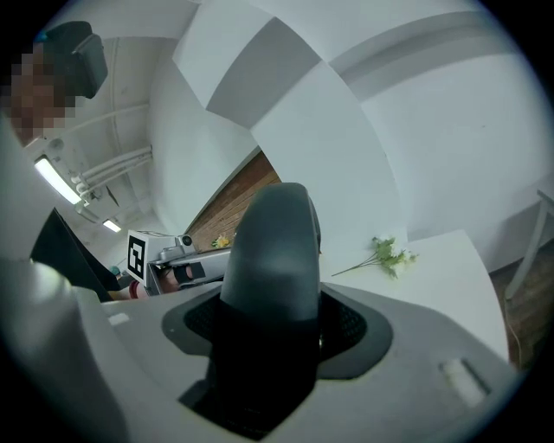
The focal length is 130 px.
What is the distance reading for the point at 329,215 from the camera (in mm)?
534

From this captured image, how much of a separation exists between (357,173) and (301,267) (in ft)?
1.486

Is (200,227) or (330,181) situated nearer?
(330,181)

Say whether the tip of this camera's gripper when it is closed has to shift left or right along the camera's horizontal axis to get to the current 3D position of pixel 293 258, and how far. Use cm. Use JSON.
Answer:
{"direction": "right", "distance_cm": 1.7}

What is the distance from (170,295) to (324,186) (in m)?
0.522

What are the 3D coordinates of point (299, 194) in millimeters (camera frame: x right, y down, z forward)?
(20, -20, 105)

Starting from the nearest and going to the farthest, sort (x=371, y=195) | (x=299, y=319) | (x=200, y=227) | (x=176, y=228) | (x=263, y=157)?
1. (x=299, y=319)
2. (x=371, y=195)
3. (x=263, y=157)
4. (x=200, y=227)
5. (x=176, y=228)

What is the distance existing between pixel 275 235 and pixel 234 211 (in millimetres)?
1230

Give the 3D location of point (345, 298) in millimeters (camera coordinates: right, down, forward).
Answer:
(42, 48, 67)

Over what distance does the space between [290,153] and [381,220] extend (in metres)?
0.437

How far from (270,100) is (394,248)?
0.674 metres

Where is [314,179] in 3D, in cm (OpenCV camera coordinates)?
(15.2, -15.5, 48.8)

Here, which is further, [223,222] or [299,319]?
[223,222]

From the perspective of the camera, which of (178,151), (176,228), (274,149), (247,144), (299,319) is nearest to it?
(299,319)

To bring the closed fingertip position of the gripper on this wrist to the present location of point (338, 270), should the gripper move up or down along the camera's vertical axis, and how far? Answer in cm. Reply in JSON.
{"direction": "down", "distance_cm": 17.0}

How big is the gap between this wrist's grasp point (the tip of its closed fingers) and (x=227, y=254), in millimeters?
66

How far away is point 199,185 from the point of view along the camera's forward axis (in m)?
1.086

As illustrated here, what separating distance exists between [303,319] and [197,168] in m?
1.219

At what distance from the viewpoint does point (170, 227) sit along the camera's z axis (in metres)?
3.267

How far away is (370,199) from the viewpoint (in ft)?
1.334

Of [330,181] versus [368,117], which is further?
[330,181]

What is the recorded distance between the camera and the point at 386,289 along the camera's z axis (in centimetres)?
31.3

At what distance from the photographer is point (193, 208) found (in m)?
1.430

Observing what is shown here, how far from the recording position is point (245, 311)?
0.064 m

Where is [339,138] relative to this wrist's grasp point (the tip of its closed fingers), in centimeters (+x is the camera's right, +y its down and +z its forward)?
(21.6, -31.6, 25.7)

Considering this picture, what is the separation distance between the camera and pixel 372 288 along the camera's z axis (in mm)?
349

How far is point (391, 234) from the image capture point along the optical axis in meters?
0.413
